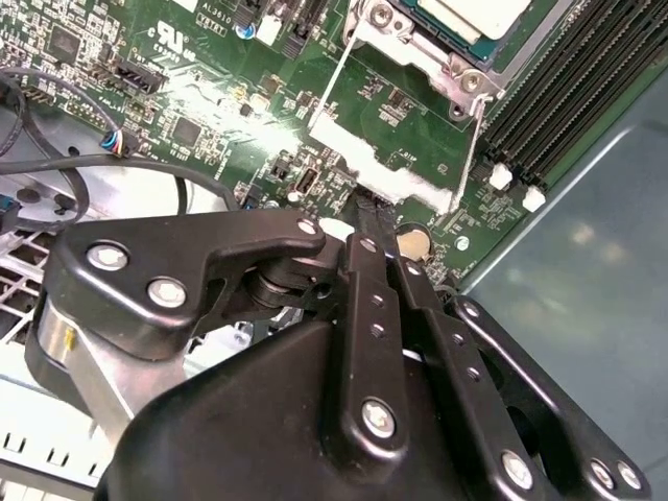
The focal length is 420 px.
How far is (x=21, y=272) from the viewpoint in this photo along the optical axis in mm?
187

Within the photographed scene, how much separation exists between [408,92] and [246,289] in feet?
0.392

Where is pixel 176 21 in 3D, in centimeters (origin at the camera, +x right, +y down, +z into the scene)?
(-6.3, -9.3, 16.7)

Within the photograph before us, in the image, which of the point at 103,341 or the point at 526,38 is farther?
the point at 526,38

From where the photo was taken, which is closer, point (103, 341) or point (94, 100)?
point (103, 341)

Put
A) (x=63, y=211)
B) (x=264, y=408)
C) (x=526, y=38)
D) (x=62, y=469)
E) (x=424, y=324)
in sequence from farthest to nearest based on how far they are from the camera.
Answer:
(x=63, y=211), (x=62, y=469), (x=526, y=38), (x=424, y=324), (x=264, y=408)

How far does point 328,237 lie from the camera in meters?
0.129

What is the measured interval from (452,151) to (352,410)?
0.159 meters

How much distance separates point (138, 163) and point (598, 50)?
20.4cm

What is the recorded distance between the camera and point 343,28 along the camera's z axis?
0.550 feet

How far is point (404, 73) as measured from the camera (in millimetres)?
176

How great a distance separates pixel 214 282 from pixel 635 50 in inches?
7.48

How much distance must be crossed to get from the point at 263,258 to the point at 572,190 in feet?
0.527

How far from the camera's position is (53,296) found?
0.069 meters

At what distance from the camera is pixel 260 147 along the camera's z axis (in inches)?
7.65

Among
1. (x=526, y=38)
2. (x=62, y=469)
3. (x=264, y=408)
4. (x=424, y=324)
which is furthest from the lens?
(x=62, y=469)

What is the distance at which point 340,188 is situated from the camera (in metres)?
0.204

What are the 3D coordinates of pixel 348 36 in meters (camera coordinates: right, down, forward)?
(0.006, -0.087, 0.169)

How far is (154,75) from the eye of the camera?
17.7cm

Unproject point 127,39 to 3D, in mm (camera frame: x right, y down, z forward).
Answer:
(-85, -88, 171)

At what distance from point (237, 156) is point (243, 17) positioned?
63mm

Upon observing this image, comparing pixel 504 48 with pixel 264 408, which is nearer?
pixel 264 408

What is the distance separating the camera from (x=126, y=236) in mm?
77
